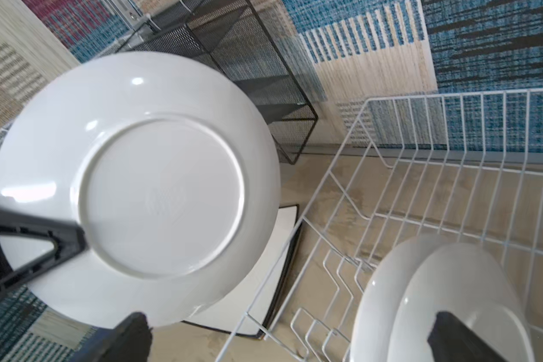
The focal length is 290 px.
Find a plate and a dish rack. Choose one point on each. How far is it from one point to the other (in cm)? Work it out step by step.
Plate: pixel (138, 149), depth ≈ 19.7 cm
Dish rack: pixel (498, 203), depth ≈ 41.4 cm
Gap in the image plane ≈ 40.2 cm
Depth gap = 41.4 - 19.7 = 21.7 cm
Straight-line distance = √(gap in the image plane² + depth gap²) = √(40.2² + 21.7²) = 45.7 cm
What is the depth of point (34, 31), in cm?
59.6
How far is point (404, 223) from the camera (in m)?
0.452
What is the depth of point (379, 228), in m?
0.479
